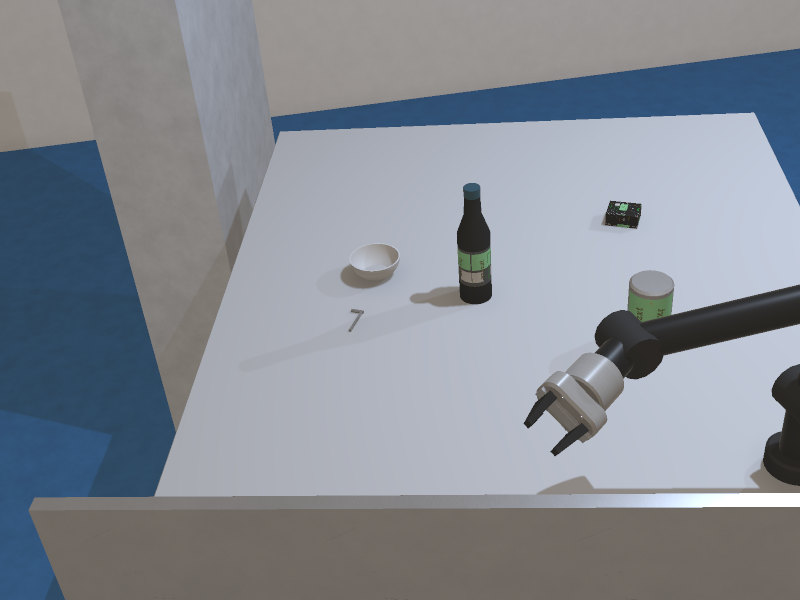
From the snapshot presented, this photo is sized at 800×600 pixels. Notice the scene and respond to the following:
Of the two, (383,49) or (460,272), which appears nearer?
(460,272)

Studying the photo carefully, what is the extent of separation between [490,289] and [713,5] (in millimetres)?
3333

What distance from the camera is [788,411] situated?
1443 millimetres

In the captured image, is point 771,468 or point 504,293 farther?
point 504,293

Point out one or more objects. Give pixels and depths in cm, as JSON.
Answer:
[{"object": "bottle", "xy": [474, 250], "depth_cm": 183.7}, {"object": "can", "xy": [650, 295], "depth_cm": 171.0}]

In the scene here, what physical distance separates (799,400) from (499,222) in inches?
33.38

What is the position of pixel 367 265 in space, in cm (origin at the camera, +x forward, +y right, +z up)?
(202.8, -6.4, 6.8)

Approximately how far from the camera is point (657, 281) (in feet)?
5.690

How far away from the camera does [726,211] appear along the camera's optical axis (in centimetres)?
210.1

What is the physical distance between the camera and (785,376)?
4.740 feet

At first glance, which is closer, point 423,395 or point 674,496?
point 674,496

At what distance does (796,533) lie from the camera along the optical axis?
1.121m

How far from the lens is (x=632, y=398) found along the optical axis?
5.467ft

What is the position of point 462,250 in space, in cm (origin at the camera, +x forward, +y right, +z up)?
(184.8, 11.2, 8.9)

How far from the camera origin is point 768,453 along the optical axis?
1501mm

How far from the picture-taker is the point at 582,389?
1317mm

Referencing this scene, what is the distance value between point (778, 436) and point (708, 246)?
1.869 ft

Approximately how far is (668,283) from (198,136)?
1.158 metres
